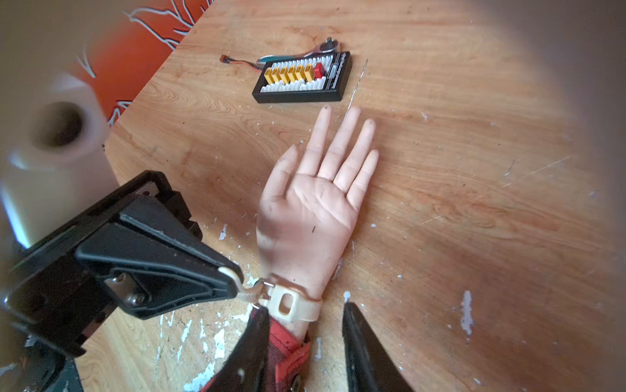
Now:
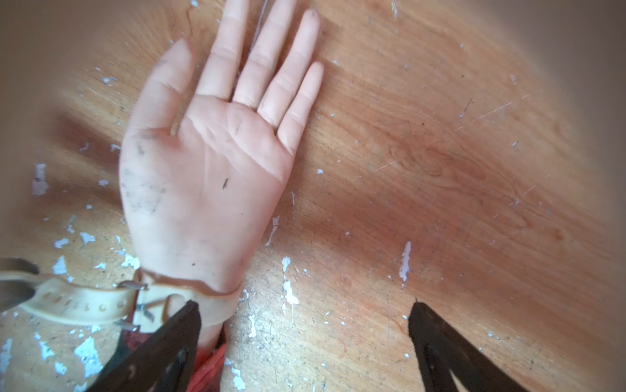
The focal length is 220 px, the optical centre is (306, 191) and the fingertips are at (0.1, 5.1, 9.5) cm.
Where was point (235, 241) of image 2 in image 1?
[319, 268]
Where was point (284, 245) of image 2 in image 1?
[345, 281]
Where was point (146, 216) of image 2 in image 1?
[270, 246]
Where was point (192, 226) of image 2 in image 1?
[294, 255]
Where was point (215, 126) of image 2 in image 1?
[308, 193]
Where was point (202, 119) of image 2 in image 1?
[300, 188]
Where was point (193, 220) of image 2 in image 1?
[295, 251]
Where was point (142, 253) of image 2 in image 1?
[267, 268]
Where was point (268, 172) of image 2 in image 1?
[341, 223]
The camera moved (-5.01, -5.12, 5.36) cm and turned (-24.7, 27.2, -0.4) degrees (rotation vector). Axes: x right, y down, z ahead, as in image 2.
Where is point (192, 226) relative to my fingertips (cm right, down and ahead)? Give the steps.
Same point in image 1: (294, 255)
Lens distortion: small, but non-square pixels can throw off triangulation
Depth ≈ 11.5 cm
Right of the camera = (x − centre x) × depth / focal length = (192 − 306) × 11.5 / 220 = -6.0 cm
Down from the camera = (y − centre y) × depth / focal length = (226 − 191) × 11.5 / 220 = 1.8 cm
From the fingertips = (right, down, depth) − fingertips = (-6.0, 1.8, 11.5) − (0.1, 5.1, 9.5) = (-6.1, -3.3, 2.0) cm
Is that point where the fingertips would close? no
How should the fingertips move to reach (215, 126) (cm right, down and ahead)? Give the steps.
Same point in image 1: (308, 193)
Lens distortion: small, but non-square pixels can throw off triangulation
Depth ≈ 12.4 cm
Right of the camera ≈ -5.1 cm
Down from the camera ≈ -3.4 cm
From the fingertips = (right, down, depth) − fingertips = (-5.1, -3.4, 12.4) − (0.1, 5.1, 9.5) = (-5.2, -8.5, 2.9) cm
Is that point where the fingertips would close? no
